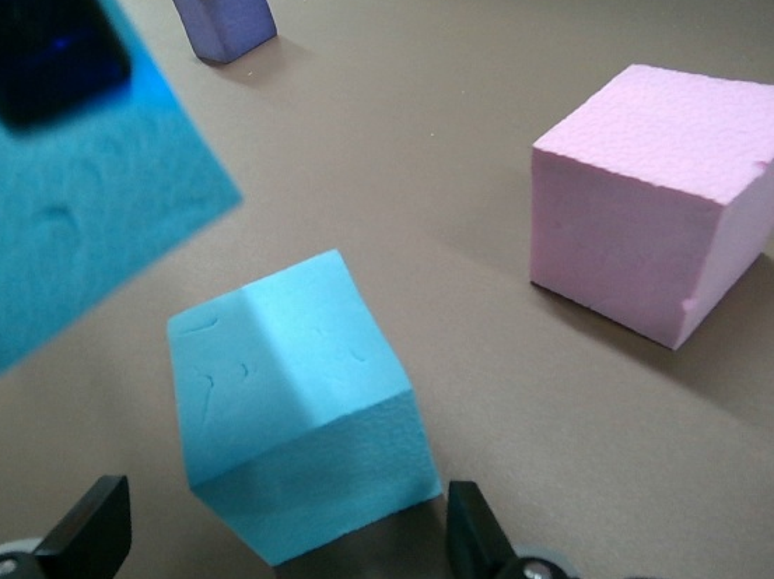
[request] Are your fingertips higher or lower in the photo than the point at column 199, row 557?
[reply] higher
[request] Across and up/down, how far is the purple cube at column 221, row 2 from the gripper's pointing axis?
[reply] 7.9 centimeters left; 27.5 centimeters up
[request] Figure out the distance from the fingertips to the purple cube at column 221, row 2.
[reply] 43.9 centimeters
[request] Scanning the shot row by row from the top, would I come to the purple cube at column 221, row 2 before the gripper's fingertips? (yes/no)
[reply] yes
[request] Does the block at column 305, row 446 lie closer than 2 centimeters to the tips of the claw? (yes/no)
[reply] no
